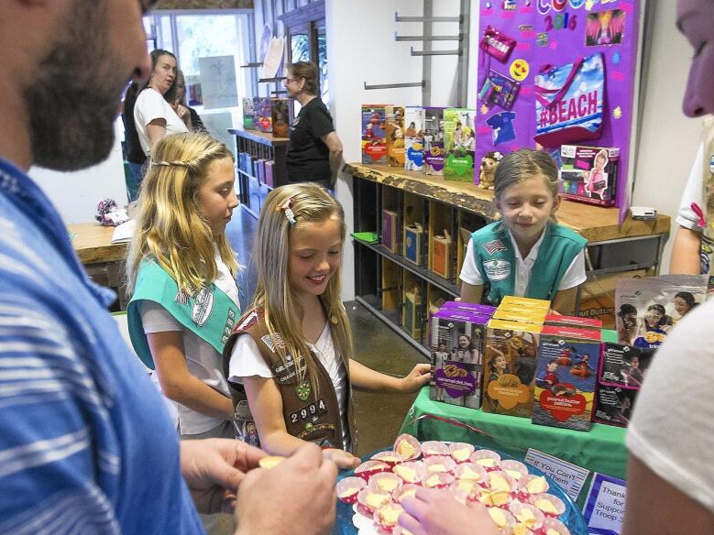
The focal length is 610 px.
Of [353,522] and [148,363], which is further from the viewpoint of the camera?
[148,363]

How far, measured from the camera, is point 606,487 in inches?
62.0

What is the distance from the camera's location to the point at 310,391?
1724mm

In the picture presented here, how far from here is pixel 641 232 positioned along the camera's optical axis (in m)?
3.02

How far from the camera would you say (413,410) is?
1.83m

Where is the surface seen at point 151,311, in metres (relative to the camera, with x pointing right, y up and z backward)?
(-0.62, -0.13, -1.80)

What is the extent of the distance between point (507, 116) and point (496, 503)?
2814 mm

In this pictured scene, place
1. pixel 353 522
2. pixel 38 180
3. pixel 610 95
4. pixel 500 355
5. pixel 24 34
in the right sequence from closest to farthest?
pixel 24 34 → pixel 353 522 → pixel 500 355 → pixel 610 95 → pixel 38 180

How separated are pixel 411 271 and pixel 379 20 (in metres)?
2.09

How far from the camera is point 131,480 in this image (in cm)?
55

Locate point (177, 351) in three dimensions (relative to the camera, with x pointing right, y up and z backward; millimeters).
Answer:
(-546, -256, -1815)

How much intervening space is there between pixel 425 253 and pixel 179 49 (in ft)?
25.0

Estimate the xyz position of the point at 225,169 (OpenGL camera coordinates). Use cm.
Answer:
(-46, 34, -210)

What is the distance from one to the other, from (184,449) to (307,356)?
0.75 meters

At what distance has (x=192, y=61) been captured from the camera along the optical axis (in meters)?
10.5

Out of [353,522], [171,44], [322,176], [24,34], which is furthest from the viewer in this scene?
[171,44]

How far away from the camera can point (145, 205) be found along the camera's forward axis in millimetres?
2026

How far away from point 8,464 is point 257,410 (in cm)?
127

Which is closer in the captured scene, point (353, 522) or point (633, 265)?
point (353, 522)

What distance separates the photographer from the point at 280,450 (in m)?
1.60

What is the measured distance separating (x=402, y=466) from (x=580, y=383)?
55 centimetres

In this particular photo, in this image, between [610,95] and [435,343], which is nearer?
[435,343]

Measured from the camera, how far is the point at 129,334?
6.41ft
